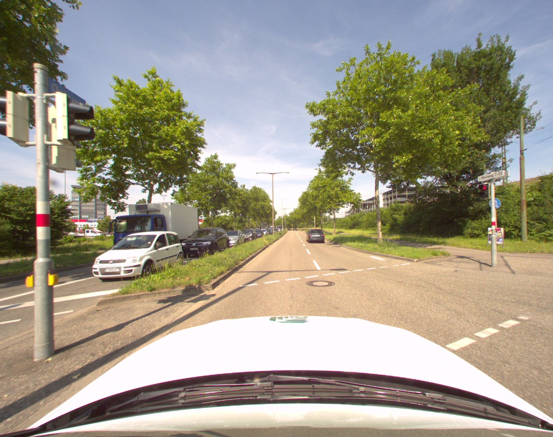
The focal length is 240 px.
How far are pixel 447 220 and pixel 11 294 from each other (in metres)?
33.5

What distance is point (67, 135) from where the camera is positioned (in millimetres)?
2963

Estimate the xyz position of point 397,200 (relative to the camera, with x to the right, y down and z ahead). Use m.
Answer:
(24.40, -3.48, 46.72)

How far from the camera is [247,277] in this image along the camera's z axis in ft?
23.0

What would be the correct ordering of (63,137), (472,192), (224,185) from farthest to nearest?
(224,185), (472,192), (63,137)

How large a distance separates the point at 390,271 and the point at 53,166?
8.37 meters

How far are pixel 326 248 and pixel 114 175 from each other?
16762mm

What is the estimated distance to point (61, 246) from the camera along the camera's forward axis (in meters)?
20.2

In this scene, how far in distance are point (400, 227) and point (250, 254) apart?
29.2 metres

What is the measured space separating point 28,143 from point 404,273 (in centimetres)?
880

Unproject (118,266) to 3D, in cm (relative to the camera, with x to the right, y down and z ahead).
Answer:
(-469, 143, 721)

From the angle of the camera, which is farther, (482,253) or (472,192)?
(472,192)

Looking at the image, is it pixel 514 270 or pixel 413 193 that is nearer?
pixel 514 270

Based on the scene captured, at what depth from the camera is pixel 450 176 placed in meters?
23.6

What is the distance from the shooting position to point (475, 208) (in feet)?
68.8

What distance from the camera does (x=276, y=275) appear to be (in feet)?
24.0

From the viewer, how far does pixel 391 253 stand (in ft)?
37.3

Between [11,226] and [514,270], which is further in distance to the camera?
[11,226]

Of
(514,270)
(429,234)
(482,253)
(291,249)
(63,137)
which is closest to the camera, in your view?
(63,137)

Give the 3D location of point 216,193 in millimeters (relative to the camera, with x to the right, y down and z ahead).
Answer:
(-8820, -3615, 35561)

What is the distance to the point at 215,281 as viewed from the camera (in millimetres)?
6164

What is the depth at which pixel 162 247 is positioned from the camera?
28.8 ft

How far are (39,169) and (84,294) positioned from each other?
4.03m
